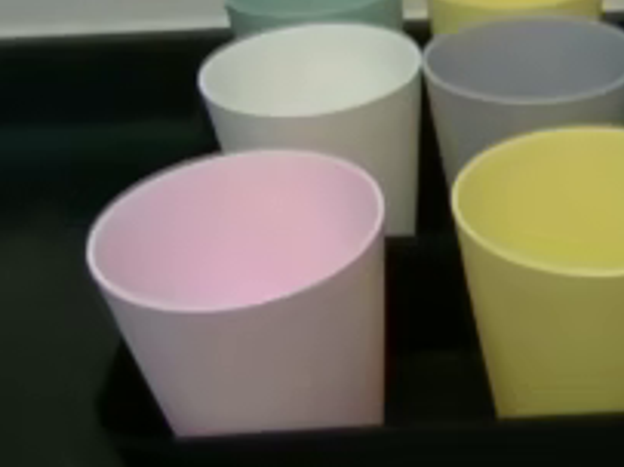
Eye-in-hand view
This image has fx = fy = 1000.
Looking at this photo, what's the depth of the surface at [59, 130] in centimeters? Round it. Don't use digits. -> fifty-six centimetres
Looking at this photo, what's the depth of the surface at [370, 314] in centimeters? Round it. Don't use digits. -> twenty-seven centimetres
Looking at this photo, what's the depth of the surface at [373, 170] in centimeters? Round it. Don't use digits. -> thirty-four centimetres
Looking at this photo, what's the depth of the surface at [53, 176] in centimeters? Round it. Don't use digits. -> fifty-two centimetres
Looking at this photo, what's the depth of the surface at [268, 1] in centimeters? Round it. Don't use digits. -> forty-six centimetres
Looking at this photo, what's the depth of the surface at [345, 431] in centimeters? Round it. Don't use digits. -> twenty-six centimetres
